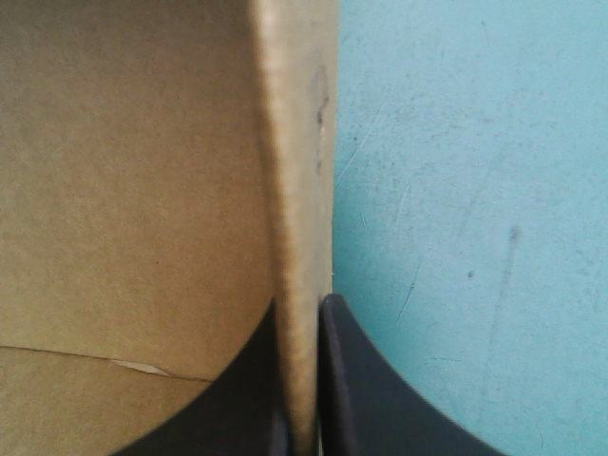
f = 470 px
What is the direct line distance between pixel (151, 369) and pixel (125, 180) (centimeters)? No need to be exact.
9 centimeters
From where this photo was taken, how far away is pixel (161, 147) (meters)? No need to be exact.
0.19 meters
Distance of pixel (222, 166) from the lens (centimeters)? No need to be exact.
19 centimeters
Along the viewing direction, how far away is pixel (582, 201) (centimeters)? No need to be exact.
30 centimeters
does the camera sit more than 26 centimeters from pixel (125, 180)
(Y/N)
N
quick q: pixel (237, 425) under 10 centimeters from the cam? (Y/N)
Y
